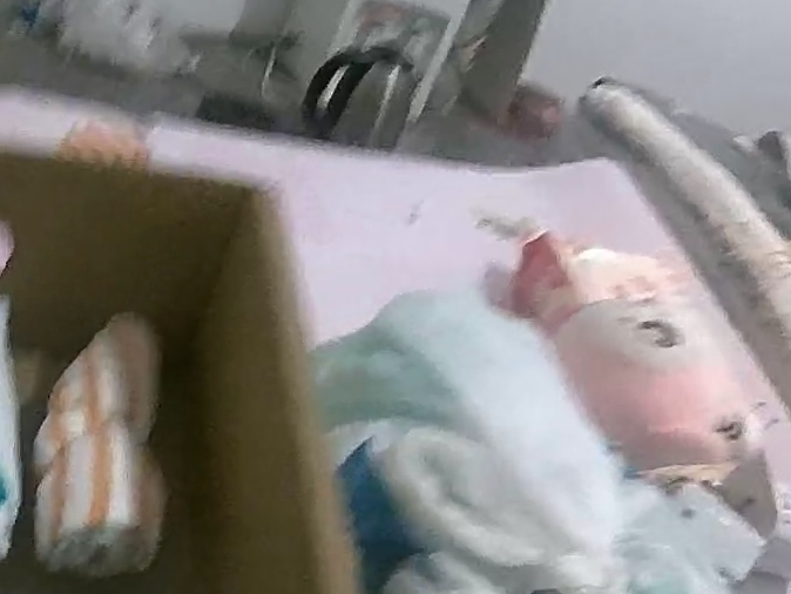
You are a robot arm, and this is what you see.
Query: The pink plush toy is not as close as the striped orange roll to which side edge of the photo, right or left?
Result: left
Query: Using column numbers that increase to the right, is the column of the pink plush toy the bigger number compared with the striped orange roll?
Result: yes
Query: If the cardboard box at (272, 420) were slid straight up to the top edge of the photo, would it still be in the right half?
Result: no
